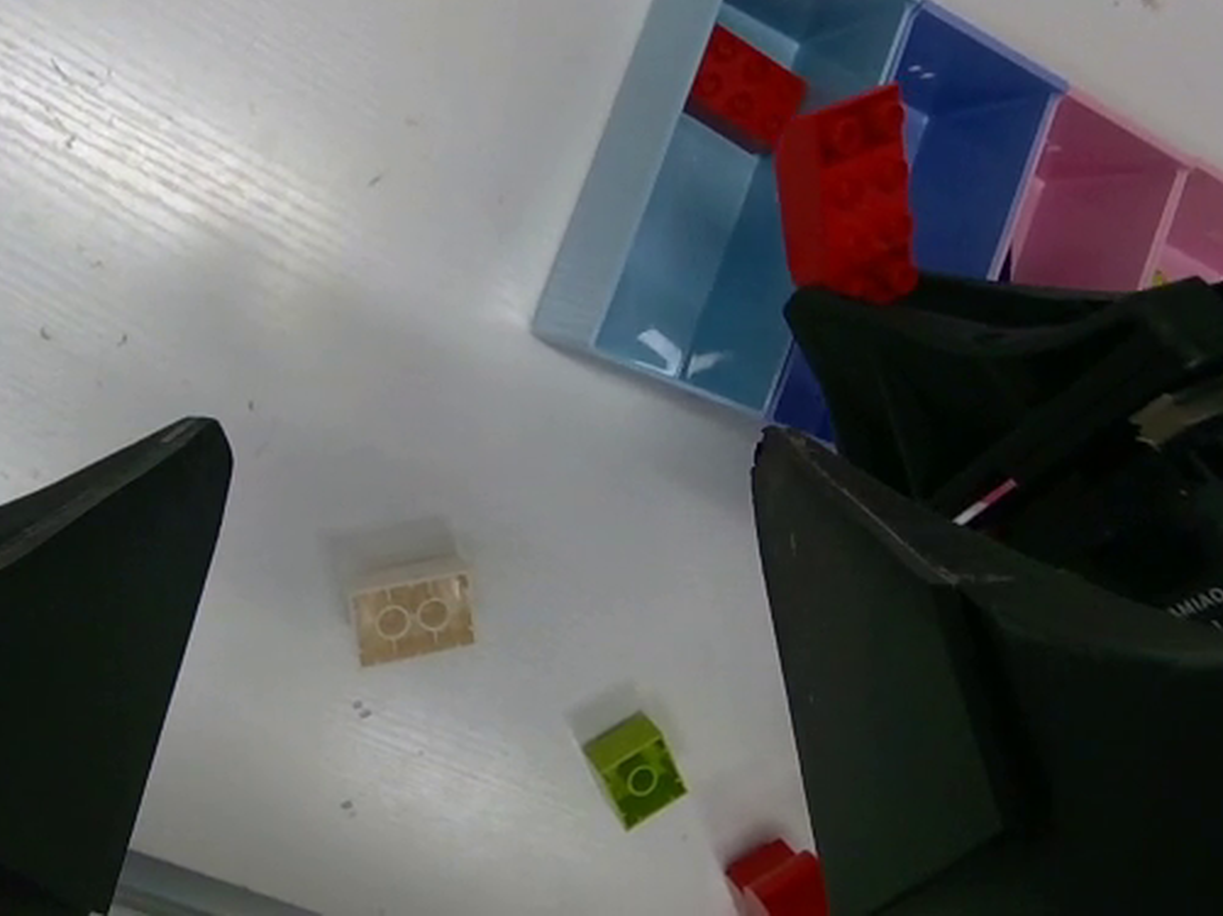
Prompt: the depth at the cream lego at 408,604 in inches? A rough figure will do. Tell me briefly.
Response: Roughly 14 inches.

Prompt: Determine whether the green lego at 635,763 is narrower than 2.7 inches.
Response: Yep.

